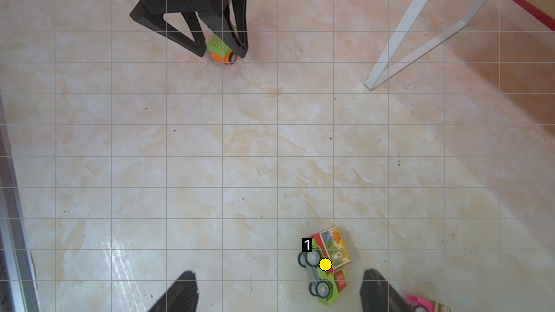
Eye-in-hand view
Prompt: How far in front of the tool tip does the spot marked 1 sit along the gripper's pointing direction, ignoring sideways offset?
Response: Moving straight along its axis, the tool tip reaches the level of the spot marked 1 after 75 mm.

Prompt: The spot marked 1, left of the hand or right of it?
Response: Measured against the claw, the spot marked 1 lies right.

